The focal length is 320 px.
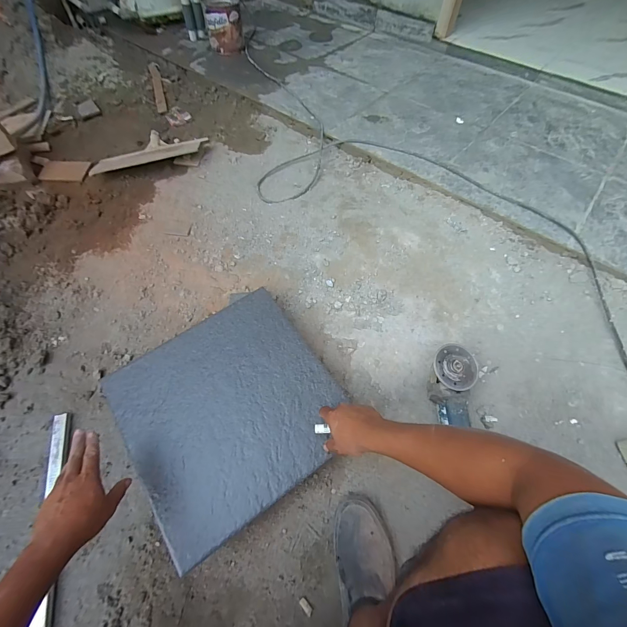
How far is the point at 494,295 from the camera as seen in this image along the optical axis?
2.722ft

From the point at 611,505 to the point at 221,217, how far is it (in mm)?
1018

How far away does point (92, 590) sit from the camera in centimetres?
58.0

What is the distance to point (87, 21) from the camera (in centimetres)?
162.1

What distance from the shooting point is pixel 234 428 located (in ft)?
2.029

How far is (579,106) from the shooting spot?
1261 millimetres

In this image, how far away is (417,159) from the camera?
1025 millimetres

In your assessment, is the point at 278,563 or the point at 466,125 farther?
the point at 466,125

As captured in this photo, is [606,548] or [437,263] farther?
[437,263]

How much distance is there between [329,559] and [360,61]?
6.052 feet

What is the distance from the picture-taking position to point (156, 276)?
2.949 ft

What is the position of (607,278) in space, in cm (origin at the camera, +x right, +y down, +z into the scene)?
(74.2, -8.8, 79.7)

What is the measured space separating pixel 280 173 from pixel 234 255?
36.9cm

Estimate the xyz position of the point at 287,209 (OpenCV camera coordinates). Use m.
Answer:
(-0.080, -0.322, 0.975)

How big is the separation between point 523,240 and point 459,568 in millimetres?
874

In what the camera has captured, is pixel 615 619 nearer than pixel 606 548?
Yes

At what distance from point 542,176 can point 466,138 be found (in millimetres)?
282

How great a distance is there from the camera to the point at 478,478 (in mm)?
312

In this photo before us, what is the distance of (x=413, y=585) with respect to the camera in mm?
310

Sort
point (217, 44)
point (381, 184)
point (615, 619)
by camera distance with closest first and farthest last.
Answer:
point (615, 619)
point (381, 184)
point (217, 44)

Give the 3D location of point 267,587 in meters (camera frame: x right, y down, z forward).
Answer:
(-0.083, 0.500, 0.576)

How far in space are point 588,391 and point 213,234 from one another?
41.11 inches

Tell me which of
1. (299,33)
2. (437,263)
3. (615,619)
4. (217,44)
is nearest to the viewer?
(615,619)
